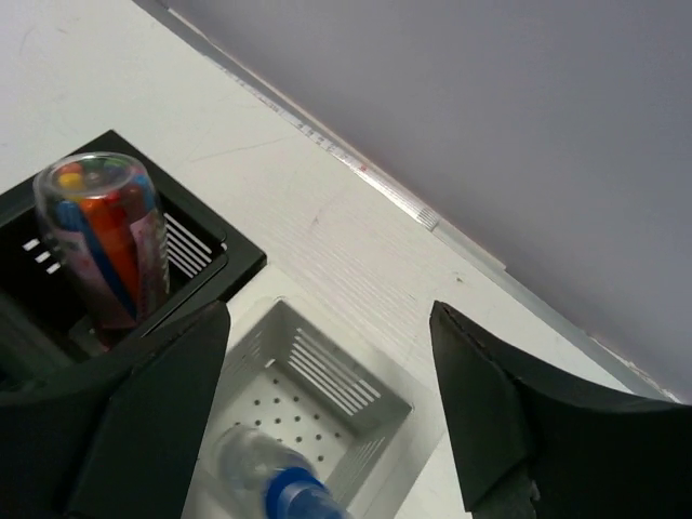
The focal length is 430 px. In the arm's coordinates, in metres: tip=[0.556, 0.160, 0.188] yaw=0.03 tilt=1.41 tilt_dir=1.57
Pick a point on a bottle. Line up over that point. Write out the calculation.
Bottle: pixel (267, 478)
Spot straight below the gripper: (291, 401)
Offset right in the picture ≈ -0.013 m
Offset up in the picture ≈ -0.050 m
Picture right, in the arm's axes = (cos(yaw), sin(yaw)) = (cos(0.03), sin(0.03)) = (1.000, 0.030)
Picture up, in the arm's axes = (-sin(yaw), cos(yaw)) = (-0.030, 1.000)
Move = offset right * picture right + offset up * picture up = -0.013 * (1.000, 0.030) + (-0.050) * (-0.030, 1.000) = (-0.011, -0.050) m
Target = tip + move = (0.556, 0.160) + (-0.011, -0.050) = (0.545, 0.110) m
Length of the move = sqrt((-0.011)^2 + (-0.050)^2) = 0.051 m
Already lined up (within 0.02 m)? 0.051 >= 0.02, so no
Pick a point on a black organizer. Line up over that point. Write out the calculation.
Black organizer: pixel (47, 335)
Spot straight below the gripper: (291, 401)
Offset right in the picture ≈ -0.105 m
Offset up in the picture ≈ -0.003 m
Picture right, in the arm's axes = (cos(yaw), sin(yaw)) = (cos(0.03), sin(0.03)) = (1.000, 0.030)
Picture up, in the arm's axes = (-sin(yaw), cos(yaw)) = (-0.030, 1.000)
Move = offset right * picture right + offset up * picture up = -0.105 * (1.000, 0.030) + (-0.003) * (-0.030, 1.000) = (-0.105, -0.006) m
Target = tip + move = (0.556, 0.160) + (-0.105, -0.006) = (0.451, 0.154) m
Length of the move = sqrt((-0.105)^2 + (-0.006)^2) = 0.105 m
Already lined up (within 0.02 m)? 0.105 >= 0.02, so no
